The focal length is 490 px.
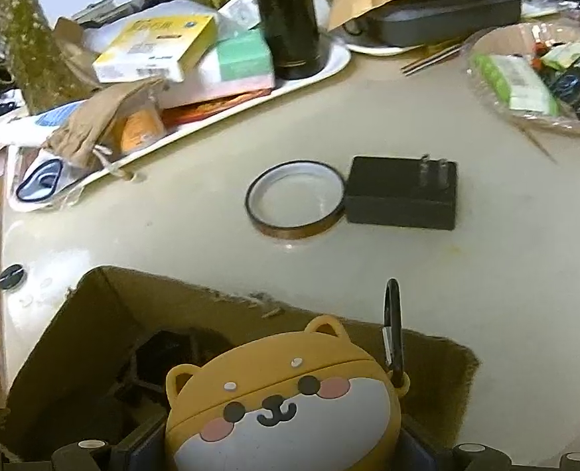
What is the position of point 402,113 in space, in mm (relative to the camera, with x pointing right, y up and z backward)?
(115, 128, -496)

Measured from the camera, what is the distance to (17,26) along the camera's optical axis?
523 mm

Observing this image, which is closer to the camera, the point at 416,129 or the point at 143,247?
the point at 143,247

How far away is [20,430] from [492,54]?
58.5 centimetres

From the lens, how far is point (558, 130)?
1.429 ft

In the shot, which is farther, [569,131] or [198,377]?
[569,131]

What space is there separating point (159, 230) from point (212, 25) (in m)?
0.259

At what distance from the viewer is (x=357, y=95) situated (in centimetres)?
53.6

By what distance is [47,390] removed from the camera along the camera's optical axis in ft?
0.877

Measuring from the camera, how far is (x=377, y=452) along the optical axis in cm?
10.7

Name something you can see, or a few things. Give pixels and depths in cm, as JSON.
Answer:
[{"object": "open cardboard box", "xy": [50, 375], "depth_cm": 27.0}, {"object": "yellow dog-faced earbud case", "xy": [283, 435], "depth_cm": 10.3}]

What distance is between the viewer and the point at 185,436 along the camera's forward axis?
0.107 meters

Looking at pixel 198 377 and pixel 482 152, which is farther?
pixel 482 152

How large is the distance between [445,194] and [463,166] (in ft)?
0.260

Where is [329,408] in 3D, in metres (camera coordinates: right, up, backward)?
(0.009, -0.038, -0.106)

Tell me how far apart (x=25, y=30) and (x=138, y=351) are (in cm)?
48.9

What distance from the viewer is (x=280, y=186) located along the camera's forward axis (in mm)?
443

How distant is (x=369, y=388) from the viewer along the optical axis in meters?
0.113
